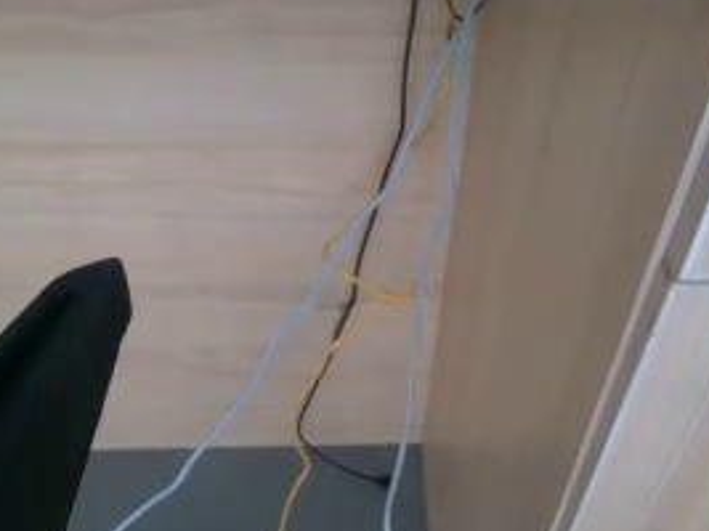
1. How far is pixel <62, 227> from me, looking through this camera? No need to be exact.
965 mm
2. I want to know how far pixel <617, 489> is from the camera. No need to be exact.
479 mm
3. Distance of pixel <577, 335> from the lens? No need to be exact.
492 mm
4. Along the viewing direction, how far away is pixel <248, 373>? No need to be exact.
1116 mm
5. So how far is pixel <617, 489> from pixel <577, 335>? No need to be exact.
90 mm
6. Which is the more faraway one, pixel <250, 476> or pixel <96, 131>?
pixel <250, 476>
